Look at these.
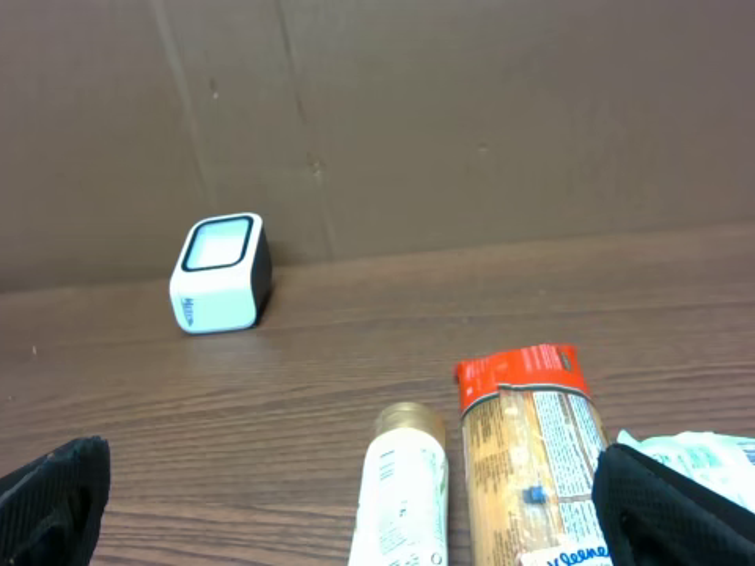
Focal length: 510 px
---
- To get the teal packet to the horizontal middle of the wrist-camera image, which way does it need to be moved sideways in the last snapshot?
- Left.
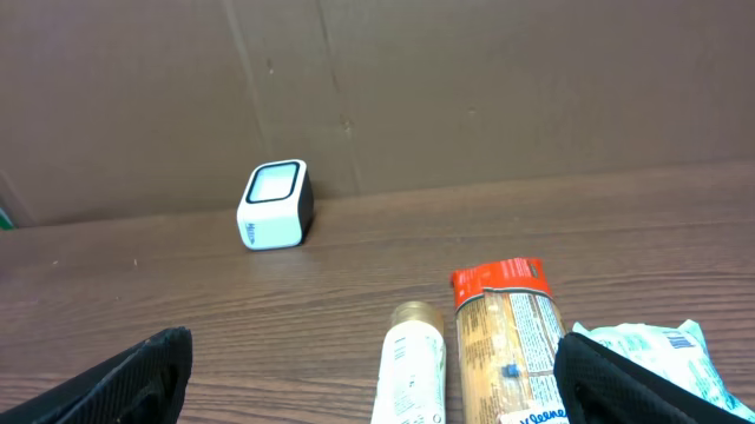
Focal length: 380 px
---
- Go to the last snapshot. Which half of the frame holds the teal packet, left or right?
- Right.
